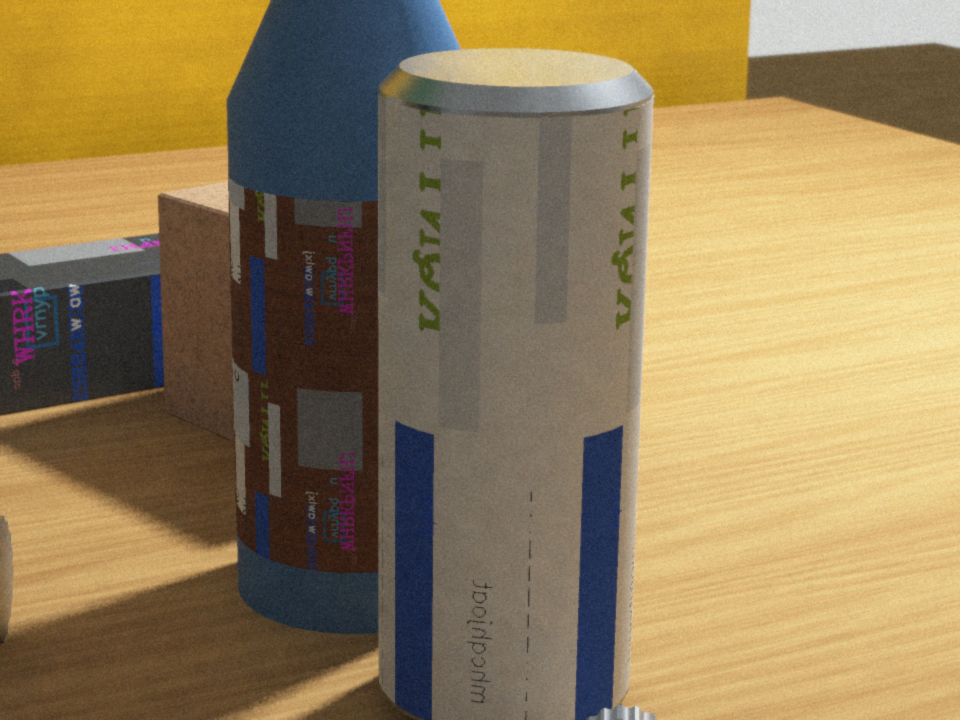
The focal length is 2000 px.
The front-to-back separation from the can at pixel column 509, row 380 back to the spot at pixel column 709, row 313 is 32.9cm.
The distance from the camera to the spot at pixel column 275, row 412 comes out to 44.2cm.
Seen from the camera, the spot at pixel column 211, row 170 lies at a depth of 91.7cm.
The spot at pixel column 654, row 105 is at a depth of 114.3cm.
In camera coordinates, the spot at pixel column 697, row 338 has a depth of 67.6cm.
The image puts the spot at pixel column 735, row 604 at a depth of 47.1cm.
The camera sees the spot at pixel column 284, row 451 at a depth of 44.3cm.
